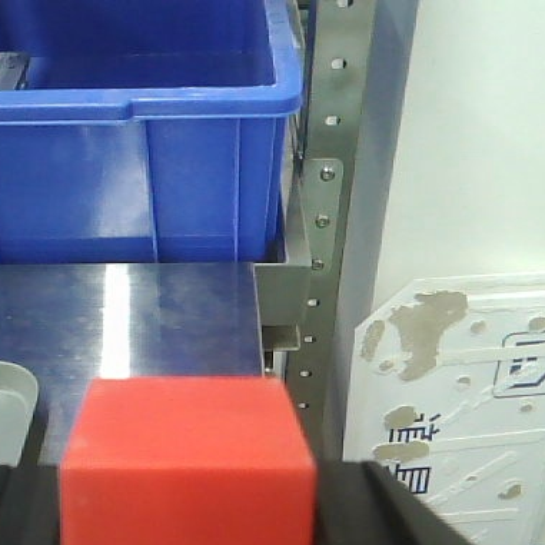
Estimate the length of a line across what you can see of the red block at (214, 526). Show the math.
Real size ≈ 3.3 cm
Endpoints: (62, 526), (312, 526)
Size in pixels = 312 - 62 = 250 px
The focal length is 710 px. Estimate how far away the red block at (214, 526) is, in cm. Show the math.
Distance = focal length * real size / size in pixels = 710 * 3.3 / 250 = 9.4 cm
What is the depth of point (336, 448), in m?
0.958
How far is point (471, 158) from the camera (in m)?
0.756
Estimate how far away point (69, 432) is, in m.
0.414
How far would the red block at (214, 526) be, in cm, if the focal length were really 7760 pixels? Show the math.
Distance = focal length * real size / size in pixels = 7760 * 3.3 / 250 = 102.4 cm
